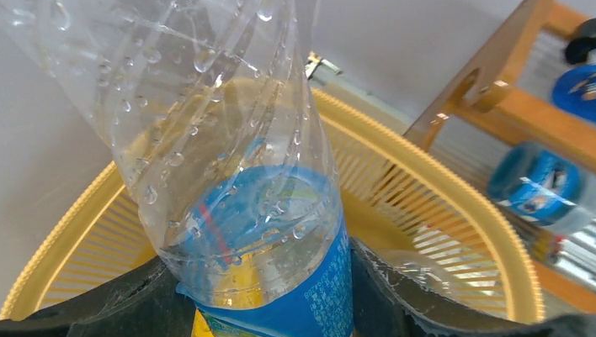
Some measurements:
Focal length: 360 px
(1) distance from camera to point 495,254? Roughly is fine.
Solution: It's about 0.22m away.
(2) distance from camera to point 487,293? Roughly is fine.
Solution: It's about 0.22m away.
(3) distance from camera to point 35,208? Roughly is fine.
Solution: It's about 0.20m away.
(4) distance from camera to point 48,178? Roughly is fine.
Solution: It's about 0.20m away.
